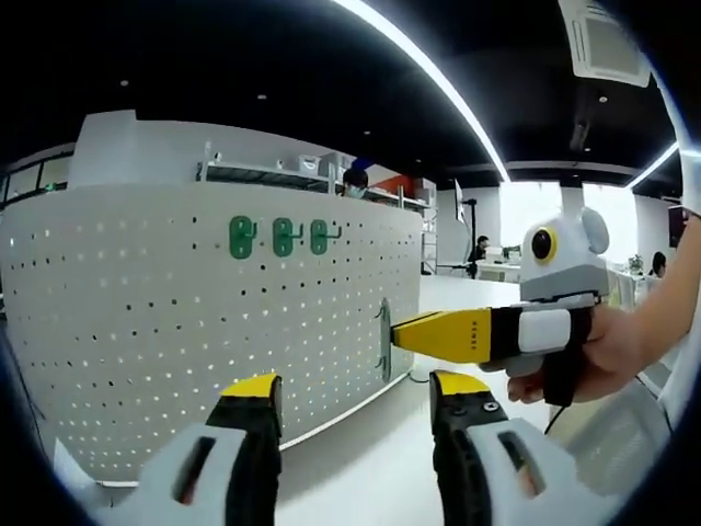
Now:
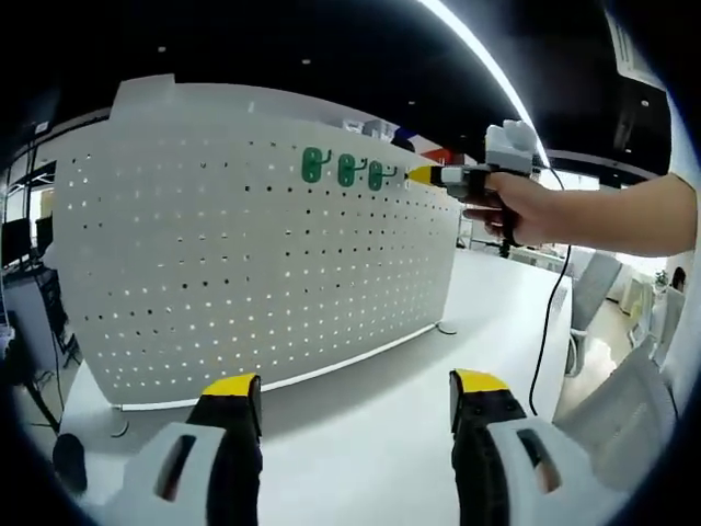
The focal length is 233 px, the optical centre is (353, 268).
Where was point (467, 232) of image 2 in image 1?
[431, 255]
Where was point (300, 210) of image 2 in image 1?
[232, 293]
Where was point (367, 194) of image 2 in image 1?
[311, 260]
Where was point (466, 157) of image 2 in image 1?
[424, 181]
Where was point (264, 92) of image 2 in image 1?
[221, 130]
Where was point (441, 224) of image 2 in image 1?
[402, 273]
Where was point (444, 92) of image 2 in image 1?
[398, 118]
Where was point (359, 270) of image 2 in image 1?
[311, 344]
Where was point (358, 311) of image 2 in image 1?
[318, 383]
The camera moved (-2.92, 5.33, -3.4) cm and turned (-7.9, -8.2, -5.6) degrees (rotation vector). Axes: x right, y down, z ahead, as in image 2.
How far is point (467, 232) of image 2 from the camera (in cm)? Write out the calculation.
Same point in image 1: (431, 255)
Lens distortion: too large to triangulate
Depth by eye ≈ 416.3 cm
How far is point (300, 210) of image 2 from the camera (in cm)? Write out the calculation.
Same point in image 1: (232, 293)
Lens distortion: too large to triangulate
Depth by eye ≈ 27.1 cm
